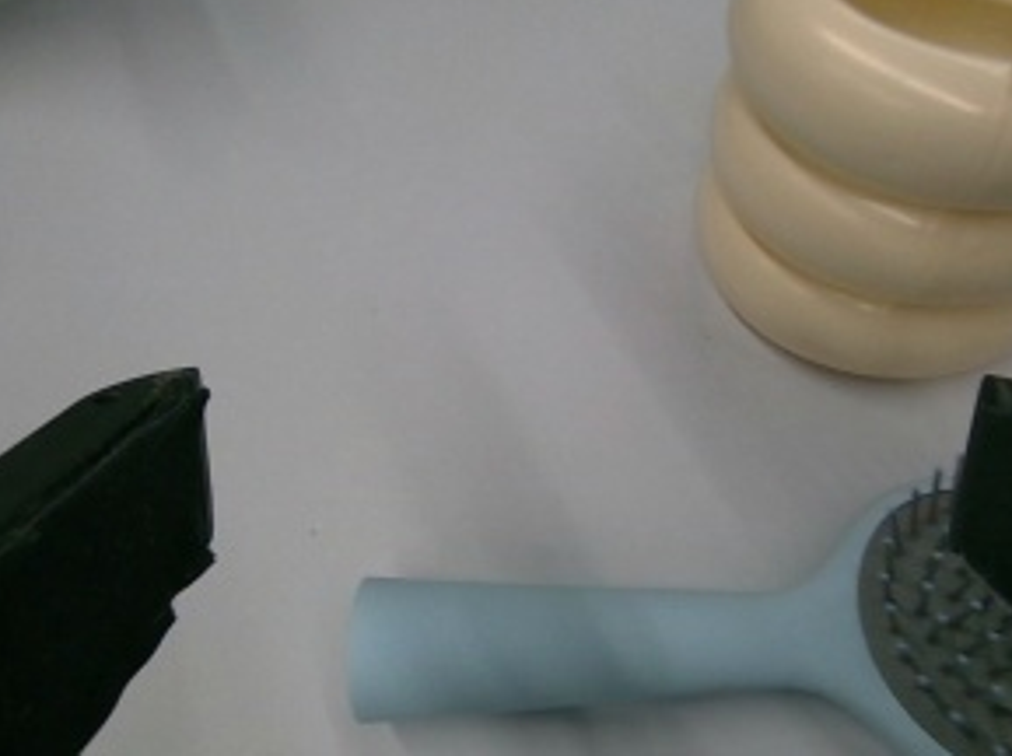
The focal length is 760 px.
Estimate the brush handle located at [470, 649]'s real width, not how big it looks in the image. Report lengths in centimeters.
Around 2.4 centimeters.

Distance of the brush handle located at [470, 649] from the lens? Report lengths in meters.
Around 0.167 meters.

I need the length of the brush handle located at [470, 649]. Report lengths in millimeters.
Around 102 millimeters.

